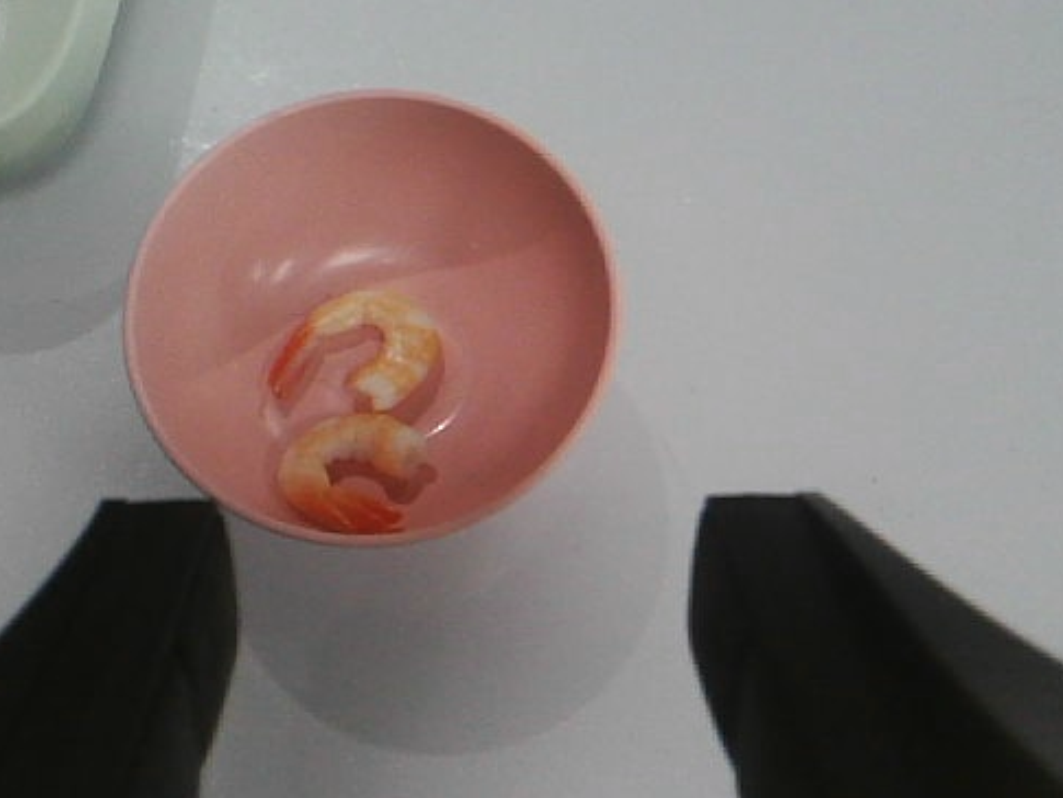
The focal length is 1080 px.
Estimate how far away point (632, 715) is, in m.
0.305
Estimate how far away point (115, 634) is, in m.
0.091
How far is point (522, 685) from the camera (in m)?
0.309
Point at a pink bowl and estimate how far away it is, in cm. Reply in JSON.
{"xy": [417, 196], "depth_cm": 34.4}
